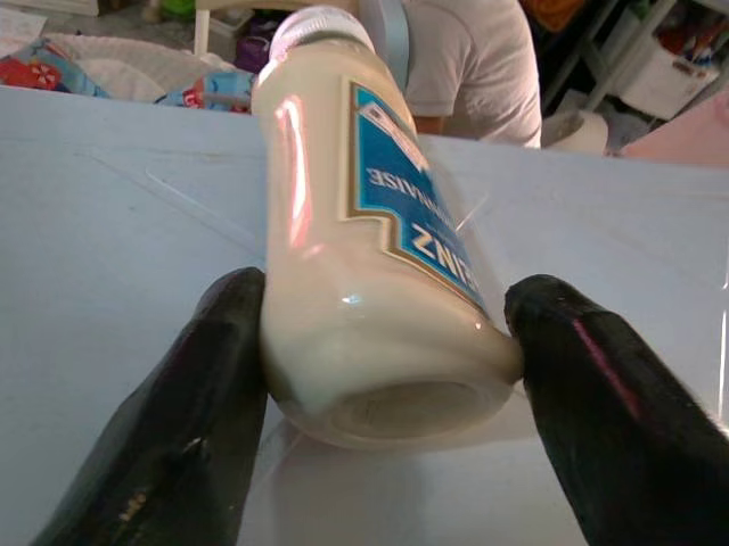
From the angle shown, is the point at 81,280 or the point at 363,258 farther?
the point at 81,280

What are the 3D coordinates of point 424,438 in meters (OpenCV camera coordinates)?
(0.013, 0.036, 0.098)

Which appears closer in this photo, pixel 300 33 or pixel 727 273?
pixel 300 33

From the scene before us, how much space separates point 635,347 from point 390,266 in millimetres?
39

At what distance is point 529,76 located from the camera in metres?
0.758

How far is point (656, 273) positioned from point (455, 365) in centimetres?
14.4

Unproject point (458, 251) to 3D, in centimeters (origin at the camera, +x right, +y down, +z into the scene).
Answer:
(1.9, -0.3, 9.4)

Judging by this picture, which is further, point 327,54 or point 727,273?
point 727,273

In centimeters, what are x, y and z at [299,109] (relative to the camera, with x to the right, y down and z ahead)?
(-1.5, -3.8, 10.9)

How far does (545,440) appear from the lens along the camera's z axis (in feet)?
0.268

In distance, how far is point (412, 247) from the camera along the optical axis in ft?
0.270

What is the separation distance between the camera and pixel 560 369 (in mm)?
75

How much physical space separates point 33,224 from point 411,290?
0.320ft

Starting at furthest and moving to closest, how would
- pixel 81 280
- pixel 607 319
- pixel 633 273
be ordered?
pixel 633 273
pixel 81 280
pixel 607 319

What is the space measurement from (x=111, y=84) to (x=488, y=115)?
0.744 m

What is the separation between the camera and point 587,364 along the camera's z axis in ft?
0.225

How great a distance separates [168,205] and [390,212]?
0.239ft

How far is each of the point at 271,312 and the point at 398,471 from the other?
0.046 m

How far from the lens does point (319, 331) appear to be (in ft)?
0.240

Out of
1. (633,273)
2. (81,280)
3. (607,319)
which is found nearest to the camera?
(607,319)

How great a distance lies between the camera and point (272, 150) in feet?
0.363

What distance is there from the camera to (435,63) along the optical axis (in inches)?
24.87

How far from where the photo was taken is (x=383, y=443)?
9.4 centimetres
